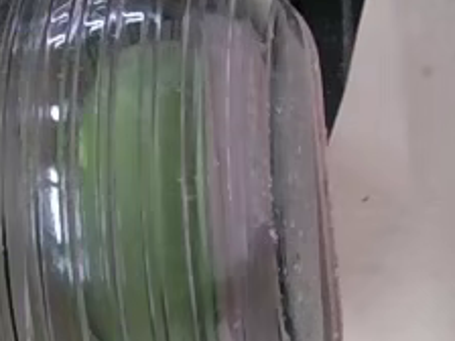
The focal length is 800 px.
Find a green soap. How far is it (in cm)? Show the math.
Pixel: (145, 238)
Opposite edges: (82, 220), (206, 214)
Span in the image = √((206 − 82)² + (220 − 214)²) = 124 px
True span ≈ 1.3 cm
Distance from the camera = focal length × true span ÷ span in the image = 800 × 1.3 ÷ 124 = 8.4 cm
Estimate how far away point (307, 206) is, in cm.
9.5
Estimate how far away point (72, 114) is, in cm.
8.9
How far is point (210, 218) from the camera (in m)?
0.087
